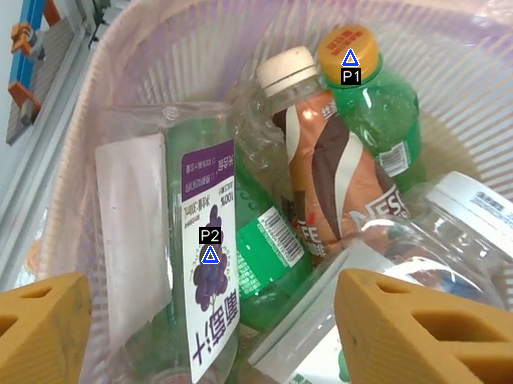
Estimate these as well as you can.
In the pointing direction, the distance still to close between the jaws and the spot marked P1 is 5 inches.
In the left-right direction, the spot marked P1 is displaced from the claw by 3 inches to the right.
